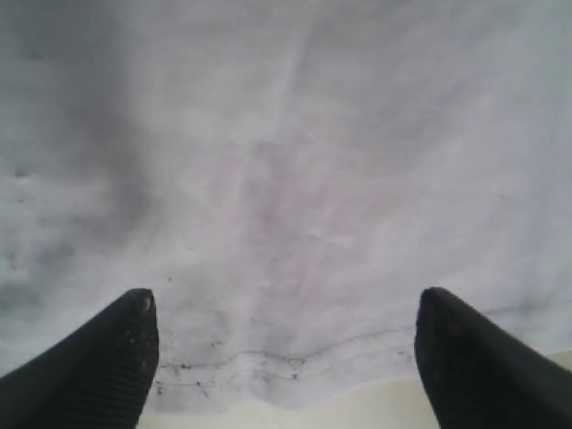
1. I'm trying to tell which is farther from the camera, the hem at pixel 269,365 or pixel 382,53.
It would be the hem at pixel 269,365.
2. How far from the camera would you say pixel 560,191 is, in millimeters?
Somewhere near 161 millimeters.
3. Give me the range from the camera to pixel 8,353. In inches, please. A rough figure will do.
I'd estimate 6 inches.
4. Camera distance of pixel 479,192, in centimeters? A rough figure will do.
Around 16 centimeters.
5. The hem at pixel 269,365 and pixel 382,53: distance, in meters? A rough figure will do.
It's about 0.11 meters.
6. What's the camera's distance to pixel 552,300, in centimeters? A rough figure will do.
Its depth is about 18 centimeters.
